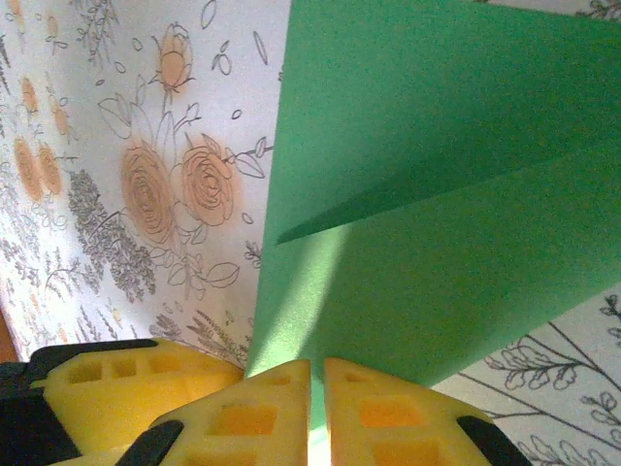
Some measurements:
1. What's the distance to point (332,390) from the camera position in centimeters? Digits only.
7.3
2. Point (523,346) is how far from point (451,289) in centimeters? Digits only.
1.9
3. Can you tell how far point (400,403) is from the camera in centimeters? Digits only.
7.1
